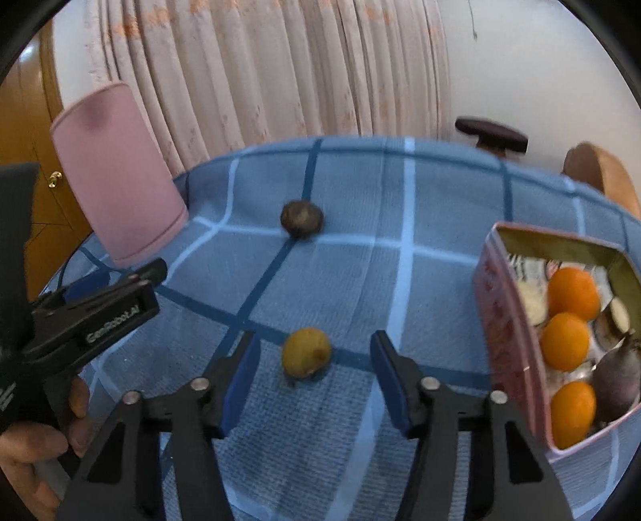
Q1. Compute the depth of the small yellow fruit near (306, 352) in camera coordinates.
[A] 2.5 centimetres
[B] 4.3 centimetres
[C] 7.2 centimetres
[D] 12.2 centimetres
A1. D

Q2. Quick one: depth of point (304, 341)?
[A] 22.1 centimetres
[B] 69.1 centimetres
[C] 12.5 centimetres
[D] 39.1 centimetres
A2. C

Q3. If I'm looking through this camera, how far away is the dark fruit near (301, 218)?
[A] 31.3 centimetres
[B] 14.4 centimetres
[C] 46.0 centimetres
[D] 21.3 centimetres
A3. D

Q4. Looking at this photo, what's the depth of the tin box near (500, 320)?
[A] 10.8 centimetres
[B] 5.4 centimetres
A4. A

Q5. How far does the camera sit from point (311, 400)?
[A] 6.3 centimetres
[B] 23.3 centimetres
[C] 12.1 centimetres
A5. C

